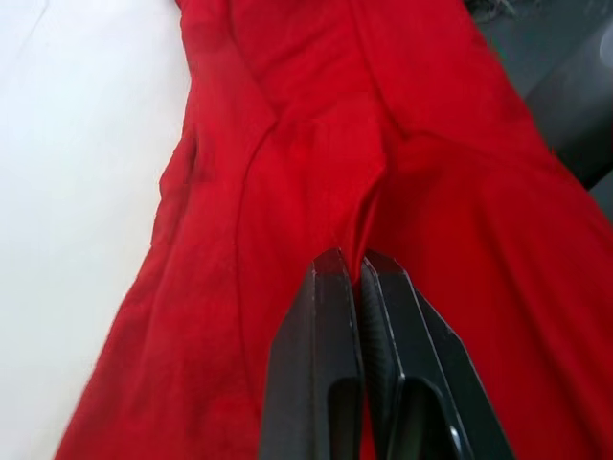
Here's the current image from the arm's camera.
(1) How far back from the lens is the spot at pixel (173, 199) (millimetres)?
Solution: Estimated at 150 mm.
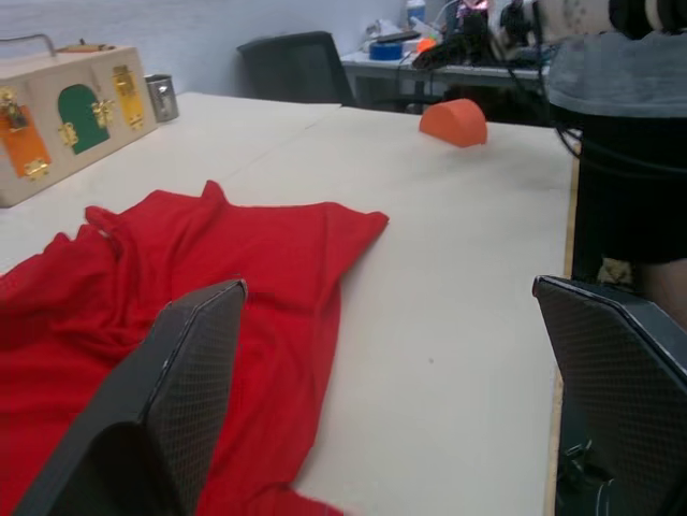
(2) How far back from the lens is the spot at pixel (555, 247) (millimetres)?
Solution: Estimated at 380 mm.
